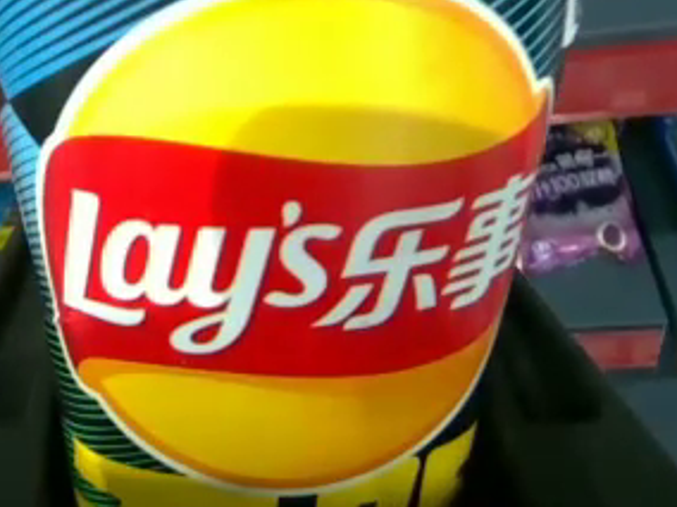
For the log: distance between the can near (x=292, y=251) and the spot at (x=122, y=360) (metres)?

My estimate is 0.017m.

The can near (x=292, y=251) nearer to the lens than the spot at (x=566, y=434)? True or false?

True

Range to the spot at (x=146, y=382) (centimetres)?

The spot at (x=146, y=382) sits about 6.0cm away.

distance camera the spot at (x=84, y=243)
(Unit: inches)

It's roughly 2.1in from the lens.

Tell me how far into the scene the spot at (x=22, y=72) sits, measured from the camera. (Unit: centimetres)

Looks like 5.0cm.

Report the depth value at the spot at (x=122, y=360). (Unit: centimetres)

The depth is 6.0cm.

